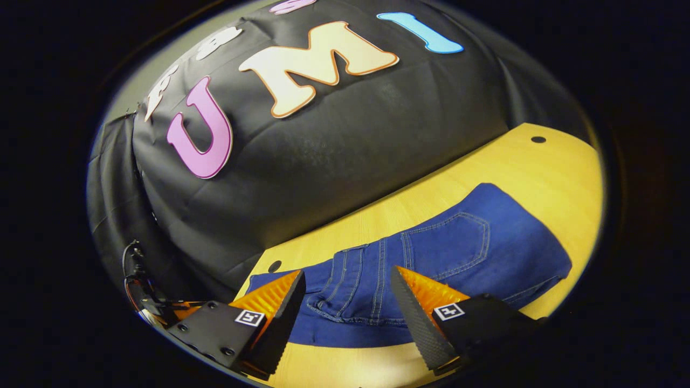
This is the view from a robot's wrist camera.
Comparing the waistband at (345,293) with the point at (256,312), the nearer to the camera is the point at (256,312).
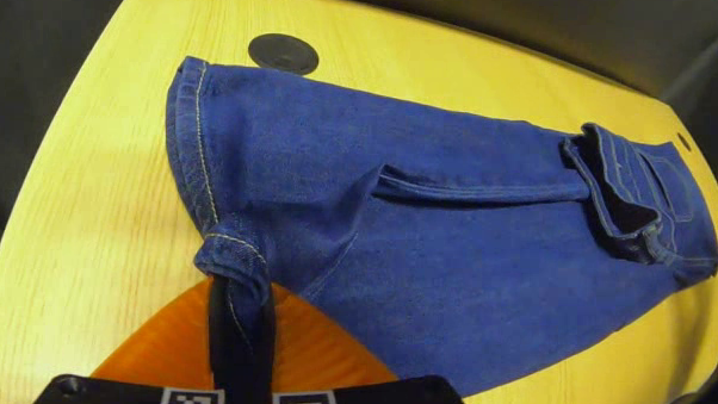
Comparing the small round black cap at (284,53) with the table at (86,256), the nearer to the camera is the table.
